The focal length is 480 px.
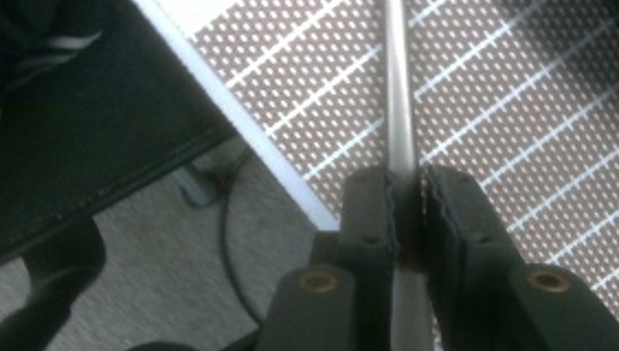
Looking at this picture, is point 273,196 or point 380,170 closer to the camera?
point 380,170

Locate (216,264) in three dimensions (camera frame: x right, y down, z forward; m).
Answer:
(-0.135, 0.132, 0.728)

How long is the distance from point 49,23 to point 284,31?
180mm

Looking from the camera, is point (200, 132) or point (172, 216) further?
point (172, 216)

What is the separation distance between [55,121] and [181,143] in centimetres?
6.9

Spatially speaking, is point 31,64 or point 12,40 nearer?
point 12,40

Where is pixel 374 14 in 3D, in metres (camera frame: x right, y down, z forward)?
(0.014, -0.034, 0.099)

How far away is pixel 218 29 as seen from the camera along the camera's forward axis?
10.1 centimetres

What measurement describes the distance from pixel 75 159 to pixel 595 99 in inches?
10.74

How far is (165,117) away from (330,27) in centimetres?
20.2

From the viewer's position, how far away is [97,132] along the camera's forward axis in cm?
28.5

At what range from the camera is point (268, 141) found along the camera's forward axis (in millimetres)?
107

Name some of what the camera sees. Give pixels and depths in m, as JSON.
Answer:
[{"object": "fork", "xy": [398, 73], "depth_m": 0.099}, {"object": "striped mat", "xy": [578, 172], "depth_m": 0.104}]

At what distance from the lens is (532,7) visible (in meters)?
0.10

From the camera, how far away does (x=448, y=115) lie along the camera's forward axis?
0.10 meters

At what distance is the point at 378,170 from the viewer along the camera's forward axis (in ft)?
0.32

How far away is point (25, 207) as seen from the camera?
29.6cm

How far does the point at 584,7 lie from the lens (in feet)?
0.31
